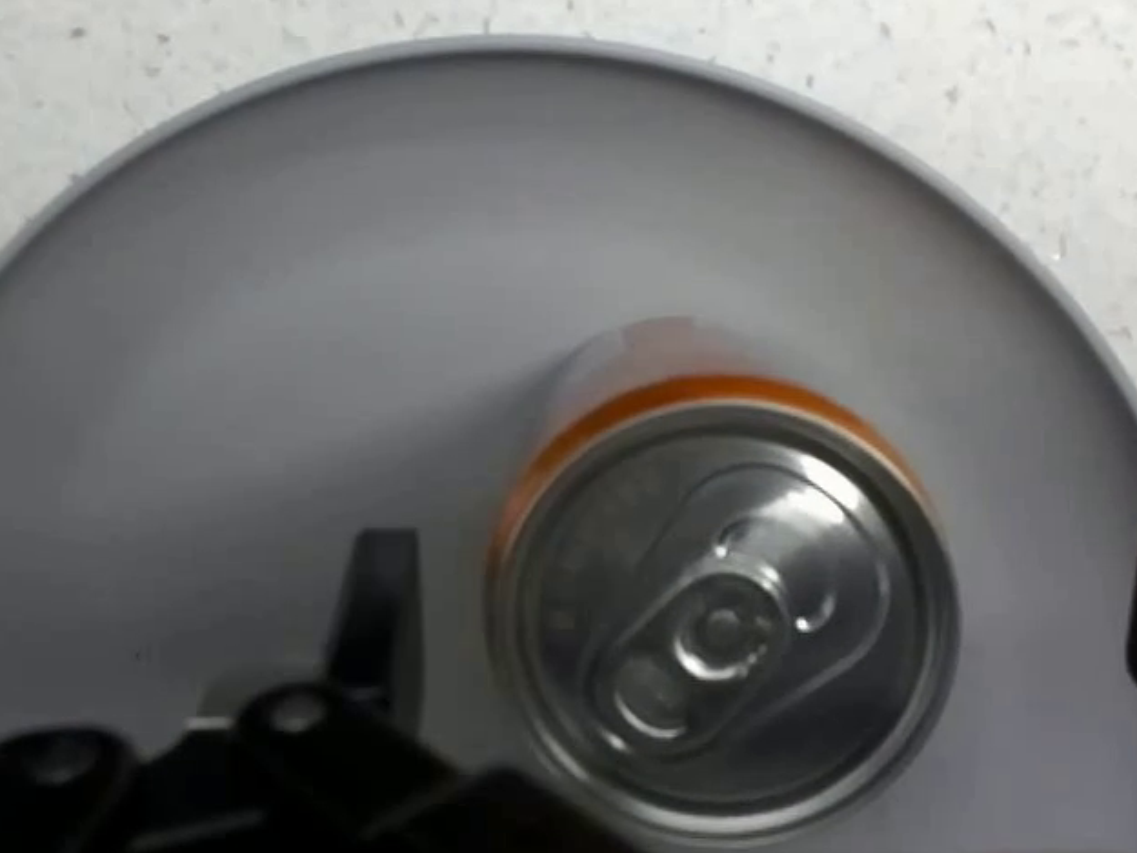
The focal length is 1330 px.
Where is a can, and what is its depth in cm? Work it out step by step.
Position in the image: (723, 615)
Edge pixels: (505, 505), (949, 682)
Span in pixels = √((949 − 505)² + (682 − 505)²) = 478 px
Physical span ≈ 5.6 cm
Depth = focal length × physical span / span in pixels = 1330 × 5.6 / 478 = 15.6 cm
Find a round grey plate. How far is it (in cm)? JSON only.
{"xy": [253, 346], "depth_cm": 25.8}
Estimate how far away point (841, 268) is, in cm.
24.3
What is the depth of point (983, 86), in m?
0.242
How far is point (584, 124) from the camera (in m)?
0.240
